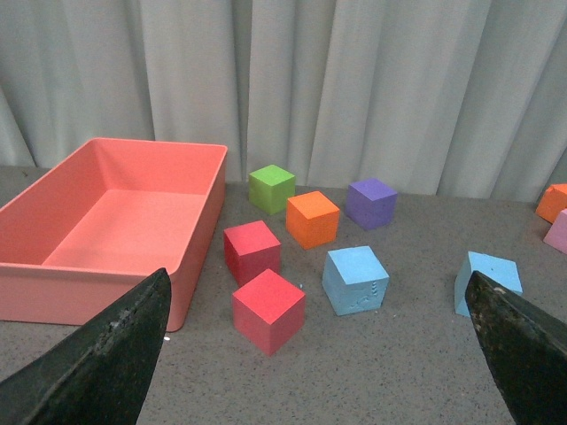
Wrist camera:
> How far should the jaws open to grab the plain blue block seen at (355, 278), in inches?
Approximately 3.5 inches
